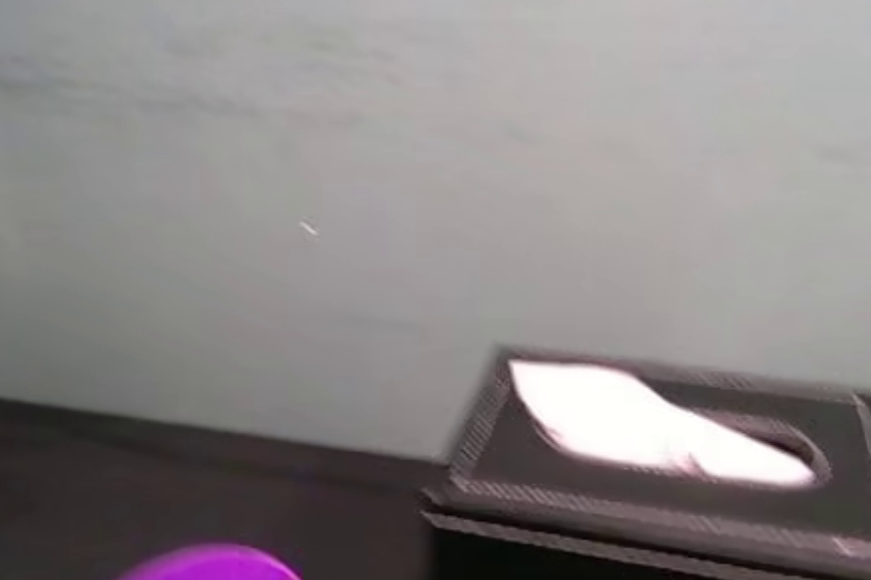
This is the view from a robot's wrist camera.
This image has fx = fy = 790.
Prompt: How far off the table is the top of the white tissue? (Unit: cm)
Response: 11.3 cm

